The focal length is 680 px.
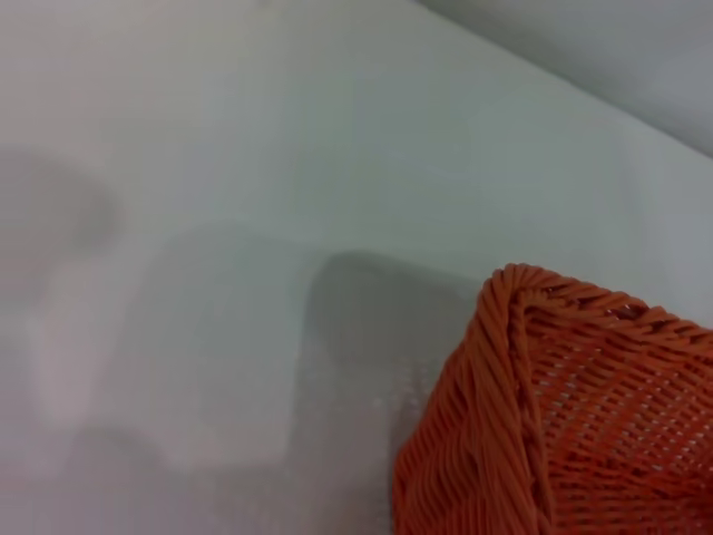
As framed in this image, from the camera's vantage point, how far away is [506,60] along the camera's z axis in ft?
1.300

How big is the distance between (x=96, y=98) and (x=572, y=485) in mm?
246

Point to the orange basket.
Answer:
[557,424]

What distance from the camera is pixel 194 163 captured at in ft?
0.852

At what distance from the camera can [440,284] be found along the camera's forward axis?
1.010 feet

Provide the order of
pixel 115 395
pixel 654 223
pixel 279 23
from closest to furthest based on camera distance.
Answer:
pixel 115 395
pixel 279 23
pixel 654 223

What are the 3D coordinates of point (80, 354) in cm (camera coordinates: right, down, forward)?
(-8.4, 2.7, 21.5)

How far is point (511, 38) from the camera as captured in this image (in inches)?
16.32

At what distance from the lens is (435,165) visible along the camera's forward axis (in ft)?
1.089

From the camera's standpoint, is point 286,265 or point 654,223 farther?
point 654,223

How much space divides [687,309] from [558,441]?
180 mm

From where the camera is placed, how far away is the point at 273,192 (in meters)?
0.275

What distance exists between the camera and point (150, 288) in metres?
0.234

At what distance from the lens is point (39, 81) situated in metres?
0.240

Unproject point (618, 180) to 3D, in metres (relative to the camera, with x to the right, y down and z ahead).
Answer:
(0.165, -0.055, 0.419)

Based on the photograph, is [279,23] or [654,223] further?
[654,223]

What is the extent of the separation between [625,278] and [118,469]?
0.294 metres

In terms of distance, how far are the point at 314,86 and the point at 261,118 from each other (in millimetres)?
37
